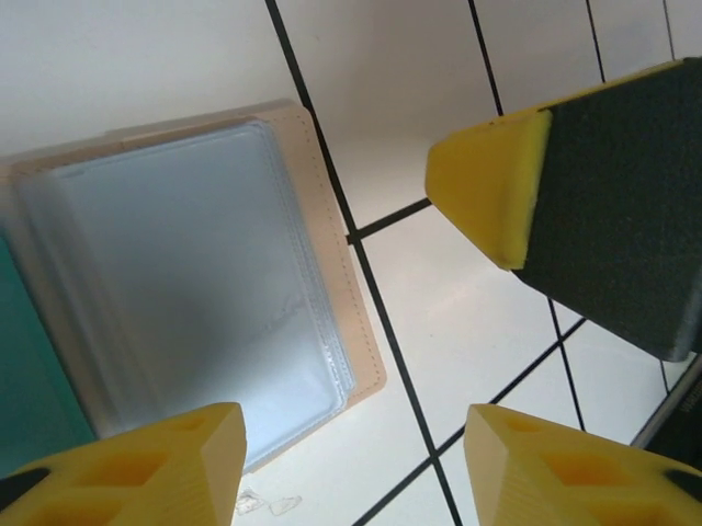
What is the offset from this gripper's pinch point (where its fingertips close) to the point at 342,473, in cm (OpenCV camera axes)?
(-0.4, 4.2, 6.5)

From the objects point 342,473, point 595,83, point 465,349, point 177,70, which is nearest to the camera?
point 177,70

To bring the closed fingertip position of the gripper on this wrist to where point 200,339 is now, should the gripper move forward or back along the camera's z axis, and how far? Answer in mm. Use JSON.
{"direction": "forward", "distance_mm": 29}

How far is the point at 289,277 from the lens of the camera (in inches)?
5.42

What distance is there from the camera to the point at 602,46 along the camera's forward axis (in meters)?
0.251

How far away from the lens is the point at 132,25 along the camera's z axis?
119 millimetres

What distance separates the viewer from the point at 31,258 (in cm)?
10.2

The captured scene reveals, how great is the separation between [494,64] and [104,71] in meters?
0.163

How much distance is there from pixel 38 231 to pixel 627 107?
0.127 m

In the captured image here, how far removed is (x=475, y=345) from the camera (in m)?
0.195

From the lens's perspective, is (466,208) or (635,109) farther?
(466,208)

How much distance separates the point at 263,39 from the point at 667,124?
0.117 m

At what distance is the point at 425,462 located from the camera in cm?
18.0

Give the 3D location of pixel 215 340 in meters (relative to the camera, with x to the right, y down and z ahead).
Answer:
(-0.038, 0.022, 0.125)

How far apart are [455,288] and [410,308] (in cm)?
2.6

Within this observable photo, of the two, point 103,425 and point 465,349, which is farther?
point 465,349

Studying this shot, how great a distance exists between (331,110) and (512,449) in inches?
4.89

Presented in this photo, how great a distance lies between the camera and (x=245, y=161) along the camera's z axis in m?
0.129

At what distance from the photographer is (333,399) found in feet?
0.482

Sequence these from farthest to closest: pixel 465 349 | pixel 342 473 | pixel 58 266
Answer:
pixel 465 349 > pixel 342 473 > pixel 58 266

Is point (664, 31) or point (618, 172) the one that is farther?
point (664, 31)

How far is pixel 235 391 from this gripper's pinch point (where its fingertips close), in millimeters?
49

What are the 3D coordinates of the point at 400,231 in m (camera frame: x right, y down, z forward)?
(0.021, -0.013, 0.172)

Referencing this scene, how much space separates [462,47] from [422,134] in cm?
4.8

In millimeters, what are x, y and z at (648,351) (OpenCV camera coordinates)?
(58, 17, 84)

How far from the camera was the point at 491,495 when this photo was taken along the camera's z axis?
0.254ft

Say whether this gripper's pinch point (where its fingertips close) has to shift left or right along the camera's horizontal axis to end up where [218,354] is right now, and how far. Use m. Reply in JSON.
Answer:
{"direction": "left", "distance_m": 0.039}
